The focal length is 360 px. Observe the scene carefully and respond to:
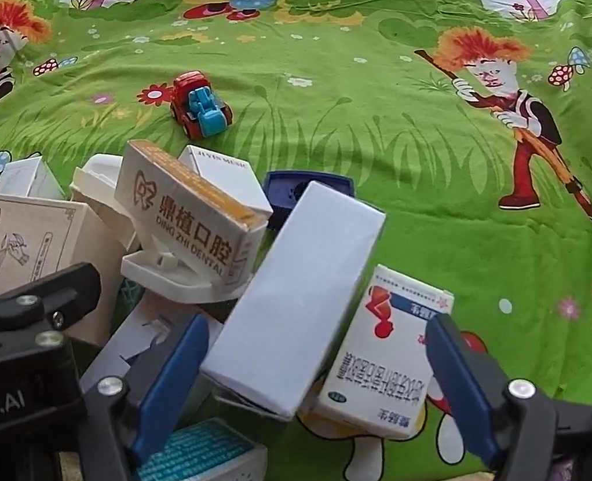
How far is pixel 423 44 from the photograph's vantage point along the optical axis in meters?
0.33

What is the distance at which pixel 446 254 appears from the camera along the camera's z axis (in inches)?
8.03

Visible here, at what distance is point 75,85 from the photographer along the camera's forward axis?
0.29 m

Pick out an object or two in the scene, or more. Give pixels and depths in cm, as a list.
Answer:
- white carton (298,299): 12.0 cm

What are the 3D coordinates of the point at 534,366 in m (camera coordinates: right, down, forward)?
(0.137, 0.076, 0.165)

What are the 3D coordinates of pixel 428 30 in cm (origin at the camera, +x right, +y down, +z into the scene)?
(15.0, -24.1, 33.7)

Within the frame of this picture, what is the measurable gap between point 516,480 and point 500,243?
19.3 cm

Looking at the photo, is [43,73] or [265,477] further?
[43,73]

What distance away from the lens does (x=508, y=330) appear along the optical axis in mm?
178

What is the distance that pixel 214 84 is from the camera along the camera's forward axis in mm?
282

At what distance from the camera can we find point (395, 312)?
14.4 cm

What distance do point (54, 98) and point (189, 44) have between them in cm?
15.6

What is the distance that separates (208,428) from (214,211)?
91mm

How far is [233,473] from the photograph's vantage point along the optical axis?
4.45 inches

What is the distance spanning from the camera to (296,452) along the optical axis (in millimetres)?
148

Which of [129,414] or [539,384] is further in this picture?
[539,384]

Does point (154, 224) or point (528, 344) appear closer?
point (154, 224)

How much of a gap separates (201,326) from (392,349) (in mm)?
76
